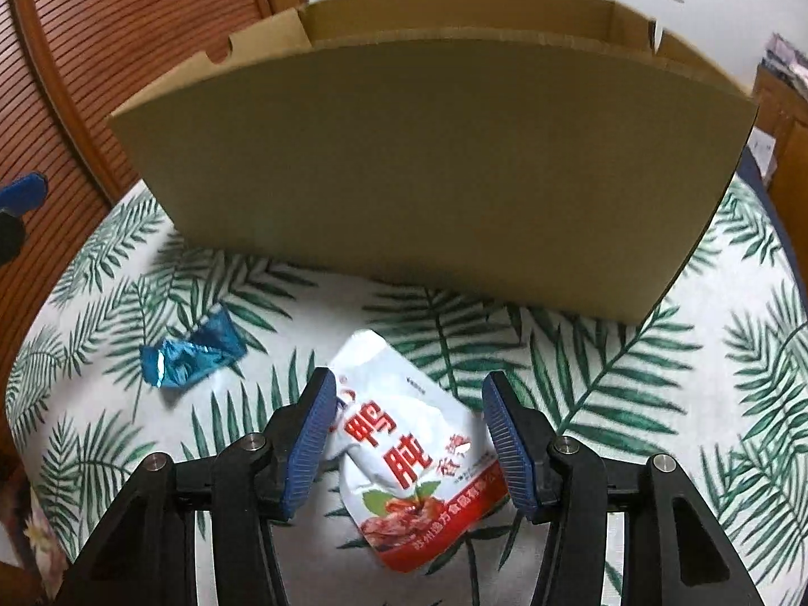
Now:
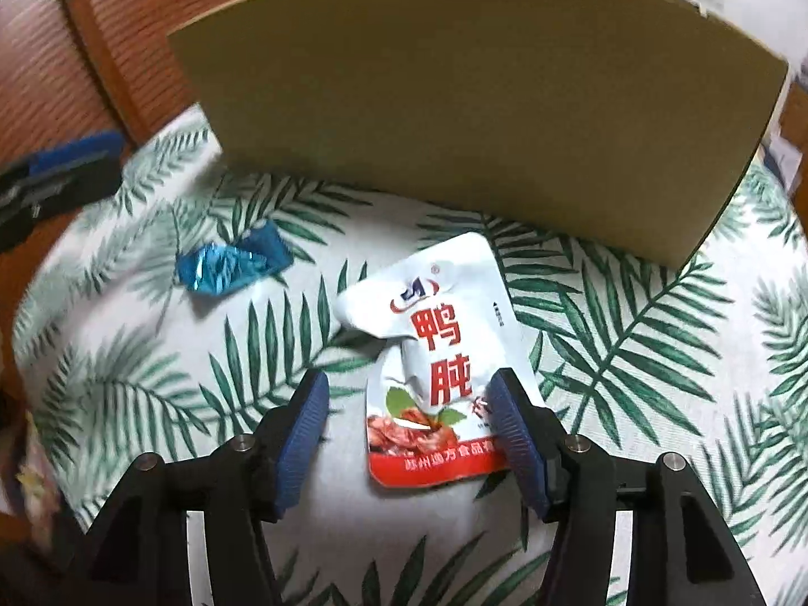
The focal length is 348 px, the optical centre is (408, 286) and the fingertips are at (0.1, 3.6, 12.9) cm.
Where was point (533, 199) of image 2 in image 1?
[481, 271]
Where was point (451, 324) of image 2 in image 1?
[380, 417]
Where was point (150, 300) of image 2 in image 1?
[124, 386]
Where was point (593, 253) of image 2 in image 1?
[544, 320]
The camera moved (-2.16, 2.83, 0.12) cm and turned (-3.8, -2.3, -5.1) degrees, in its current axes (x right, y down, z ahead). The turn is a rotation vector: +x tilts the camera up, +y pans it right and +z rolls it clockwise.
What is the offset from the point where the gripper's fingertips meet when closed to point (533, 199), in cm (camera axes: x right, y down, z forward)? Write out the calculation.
In image 1: (481, 271)
Lens distortion: too large to triangulate
Depth ≈ 15.1 cm
Right of the camera ≈ 5.8 cm
Down from the camera ≈ -4.1 cm
Offset = (right, down, depth) - fingertips = (5.8, -4.1, 15.1) - (0.1, 3.6, 12.9) = (5.7, -7.7, 2.2) cm
Between the fingers? no
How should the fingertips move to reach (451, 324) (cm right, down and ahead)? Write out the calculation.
In image 1: (380, 417)
Lens distortion: too large to triangulate
Depth ≈ 12.5 cm
Right of the camera = (x - centre x) · depth / focal length = (451 - 408) · 12.5 / 348 = 1.5 cm
Down from the camera = (y - centre y) · depth / focal length = (324 - 286) · 12.5 / 348 = 1.4 cm
Offset = (right, down, depth) - fingertips = (1.5, 1.4, 12.5) - (0.1, 3.6, 12.9) = (1.4, -2.2, -0.4) cm
Between the fingers? no
